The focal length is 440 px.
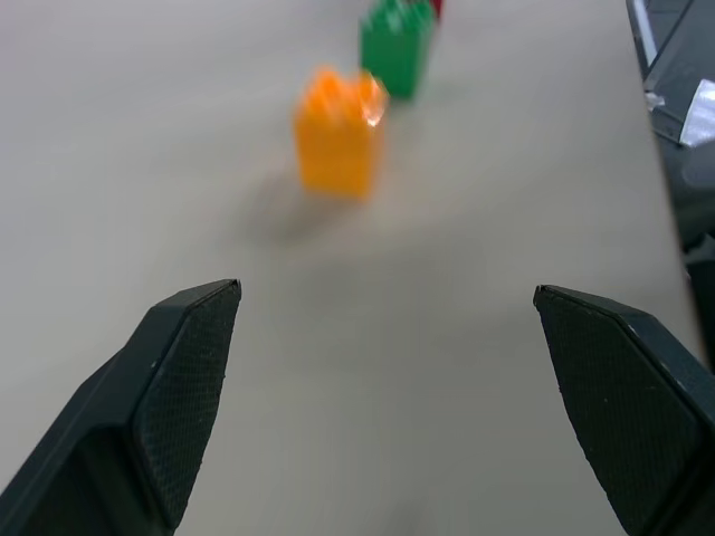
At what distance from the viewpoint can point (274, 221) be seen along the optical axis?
0.624 ft

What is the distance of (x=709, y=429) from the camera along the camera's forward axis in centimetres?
5.7

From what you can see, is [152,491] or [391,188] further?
[391,188]

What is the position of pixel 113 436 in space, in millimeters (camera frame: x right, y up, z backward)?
(-32, -22, -57)

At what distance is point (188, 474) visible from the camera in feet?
0.24

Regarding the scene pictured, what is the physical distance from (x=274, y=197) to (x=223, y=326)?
116 mm

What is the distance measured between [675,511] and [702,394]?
18 mm

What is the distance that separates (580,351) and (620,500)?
0.03 meters

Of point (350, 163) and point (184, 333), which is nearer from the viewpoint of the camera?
point (184, 333)

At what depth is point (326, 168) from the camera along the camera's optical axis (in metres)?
0.20

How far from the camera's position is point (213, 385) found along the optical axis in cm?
8.6

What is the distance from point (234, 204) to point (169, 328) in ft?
0.45

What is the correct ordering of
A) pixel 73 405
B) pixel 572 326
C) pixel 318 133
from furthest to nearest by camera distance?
1. pixel 318 133
2. pixel 572 326
3. pixel 73 405

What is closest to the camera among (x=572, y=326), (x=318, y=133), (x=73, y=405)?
(x=73, y=405)

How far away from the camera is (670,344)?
0.07m

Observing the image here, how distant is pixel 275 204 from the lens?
0.20 m

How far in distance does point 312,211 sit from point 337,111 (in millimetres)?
44

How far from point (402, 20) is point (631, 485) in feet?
0.80

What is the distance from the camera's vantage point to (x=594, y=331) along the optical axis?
0.08 meters

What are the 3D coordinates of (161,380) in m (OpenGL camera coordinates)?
(-0.028, -0.016, -0.063)

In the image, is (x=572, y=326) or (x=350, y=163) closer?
(x=572, y=326)

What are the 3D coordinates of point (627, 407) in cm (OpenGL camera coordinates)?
(4.3, -2.2, -7.0)

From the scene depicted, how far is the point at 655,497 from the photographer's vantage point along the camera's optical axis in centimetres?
6.4
